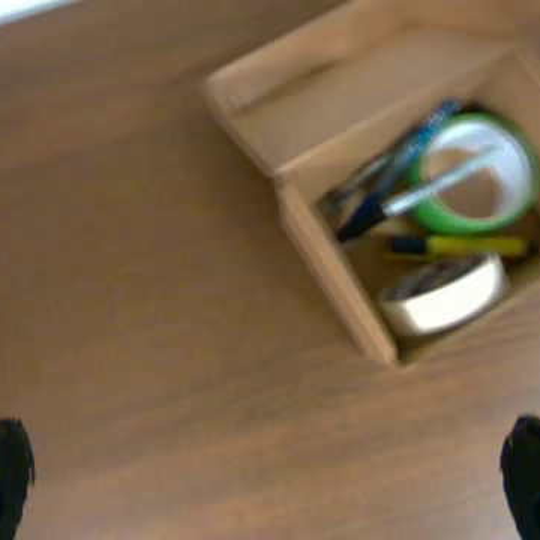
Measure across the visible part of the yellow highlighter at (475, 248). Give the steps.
Physical span ≈ 12.3 cm
Endpoints: (389, 248), (536, 248)
Apparent span = 536 - 389 = 147 px
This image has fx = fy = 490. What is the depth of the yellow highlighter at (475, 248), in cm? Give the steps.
Distance from the camera = focal length × physical span / apparent span = 490 × 12.3 / 147 = 41.0 cm
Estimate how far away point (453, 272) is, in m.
0.349
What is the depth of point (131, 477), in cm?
39.3
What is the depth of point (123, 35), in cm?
45.5
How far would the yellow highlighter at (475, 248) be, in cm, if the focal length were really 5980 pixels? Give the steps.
Distance from the camera = focal length × physical span / apparent span = 5980 × 12.3 / 147 = 500.4 cm
